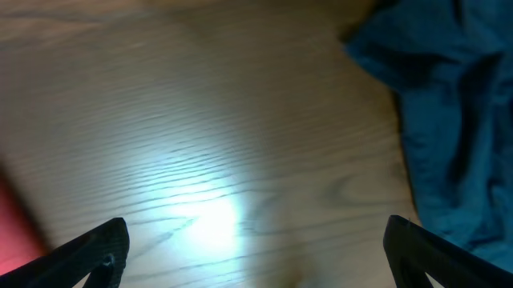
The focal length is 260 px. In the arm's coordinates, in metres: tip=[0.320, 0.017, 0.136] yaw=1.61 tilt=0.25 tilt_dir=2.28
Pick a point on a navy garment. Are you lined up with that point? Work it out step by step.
Navy garment: at (431, 45)
Where the gripper would land: (223, 137)
Offset right in the picture ≈ 0.186 m
Offset up in the picture ≈ 0.081 m
Picture right, in the arm's axes = (cos(yaw), sin(yaw)) = (cos(1.61), sin(1.61)) = (-0.039, 0.999)
Picture up, in the arm's axes = (-sin(yaw), cos(yaw)) = (-0.999, -0.039)
Move = offset right * picture right + offset up * picture up = 0.186 * (-0.039, 0.999) + 0.081 * (-0.999, -0.039) = (-0.088, 0.183) m
Target = tip + move = (0.320, 0.017) + (-0.088, 0.183) = (0.232, 0.200) m
Length of the move = sqrt((-0.088)^2 + 0.183^2) = 0.203 m
Lined up (within 0.02 m)? 0.203 >= 0.02, so no
